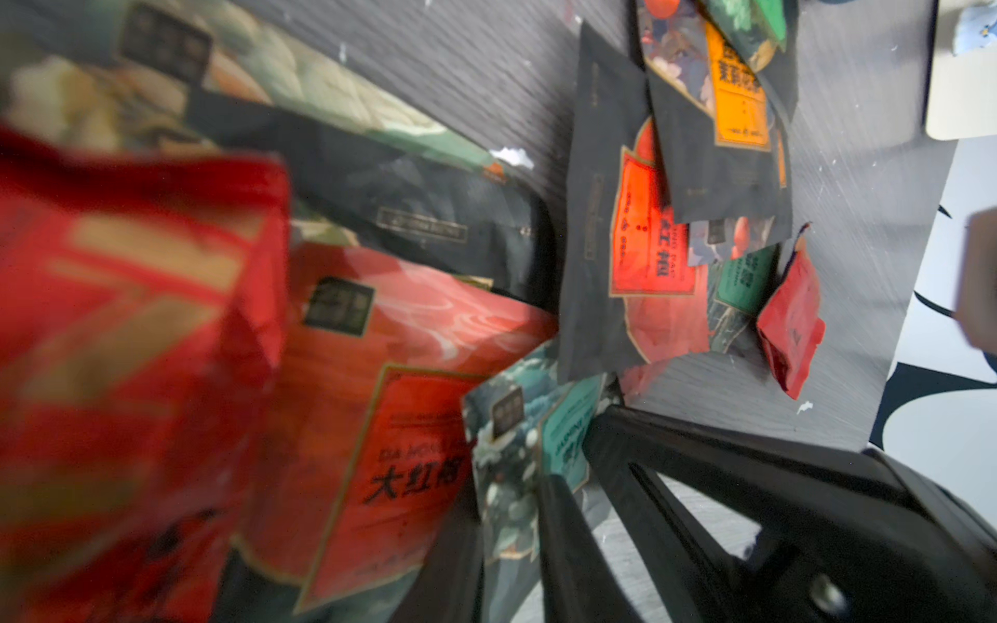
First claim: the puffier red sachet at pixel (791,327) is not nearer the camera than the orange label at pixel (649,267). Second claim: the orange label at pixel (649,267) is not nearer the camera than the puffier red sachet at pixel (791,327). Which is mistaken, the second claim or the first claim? The second claim
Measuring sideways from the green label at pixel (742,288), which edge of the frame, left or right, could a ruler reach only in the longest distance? Left
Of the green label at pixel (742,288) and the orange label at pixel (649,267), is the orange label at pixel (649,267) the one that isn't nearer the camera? No
